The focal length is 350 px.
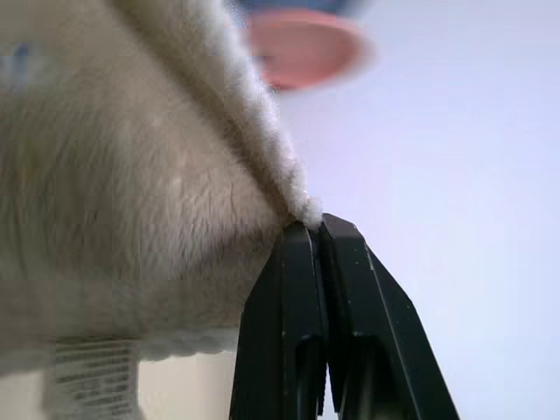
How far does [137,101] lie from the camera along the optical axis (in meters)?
0.091

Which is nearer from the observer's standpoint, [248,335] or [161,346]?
[248,335]

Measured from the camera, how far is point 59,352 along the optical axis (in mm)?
91

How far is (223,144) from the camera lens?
94 mm

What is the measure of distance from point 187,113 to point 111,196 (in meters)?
0.030

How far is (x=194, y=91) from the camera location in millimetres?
94

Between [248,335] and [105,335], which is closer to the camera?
[248,335]

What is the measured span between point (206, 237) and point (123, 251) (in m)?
0.021

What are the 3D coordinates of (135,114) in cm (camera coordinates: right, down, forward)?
(-3.6, -2.5, 8.9)

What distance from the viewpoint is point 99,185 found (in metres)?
0.084

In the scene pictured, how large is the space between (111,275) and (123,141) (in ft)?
0.112

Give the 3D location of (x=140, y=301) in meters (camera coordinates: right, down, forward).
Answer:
(-0.036, 0.024, 0.092)

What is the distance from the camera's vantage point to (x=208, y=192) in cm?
9.1

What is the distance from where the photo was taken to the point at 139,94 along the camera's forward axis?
0.092 meters

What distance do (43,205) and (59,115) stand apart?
23mm

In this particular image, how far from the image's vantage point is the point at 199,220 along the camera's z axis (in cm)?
9.0

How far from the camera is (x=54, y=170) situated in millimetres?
84

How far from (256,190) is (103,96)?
47mm

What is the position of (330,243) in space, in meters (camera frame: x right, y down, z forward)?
(0.012, 0.007, 0.076)
